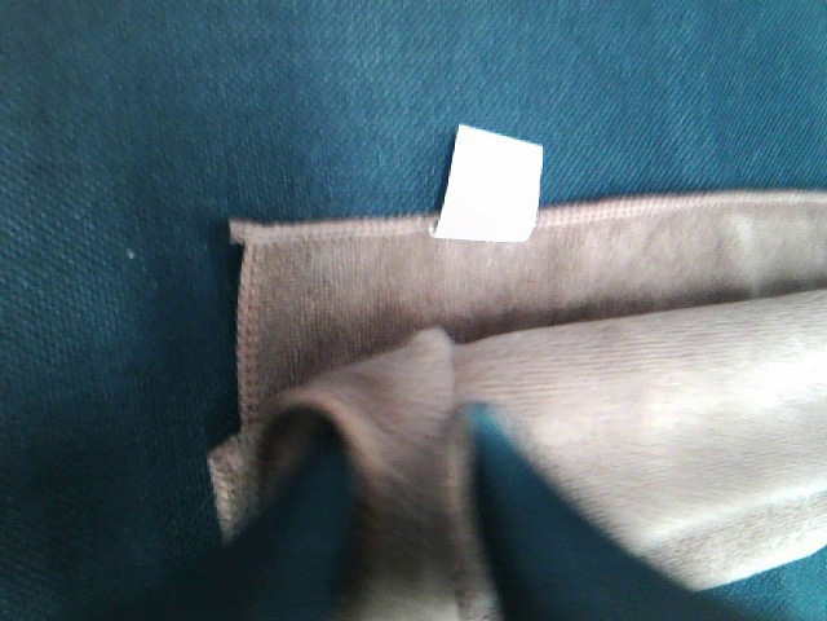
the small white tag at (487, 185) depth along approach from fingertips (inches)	3.3
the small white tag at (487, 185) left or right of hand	right
